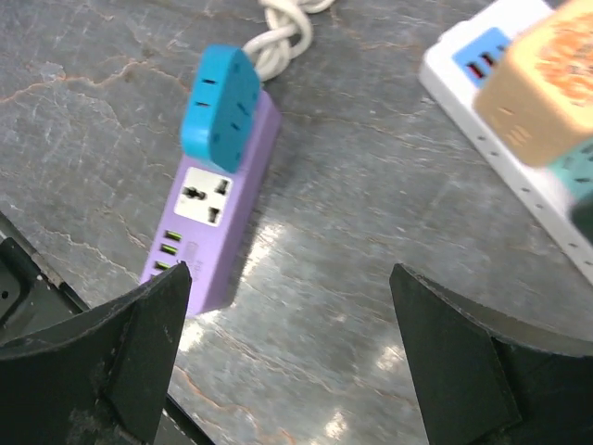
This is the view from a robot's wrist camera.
Determine if the purple power strip at (208, 247) is positioned left of the end effector. Write 1 for yes and 0 for no.
=> 1
Determine if the white power strip at (544, 195) is positioned left of the end effector. Write 1 for yes and 0 for no.
=> 0
How much more forward travel do the fingers need to be level with the white power strip at (544, 195), in m?
=> 0.065 metres or so.
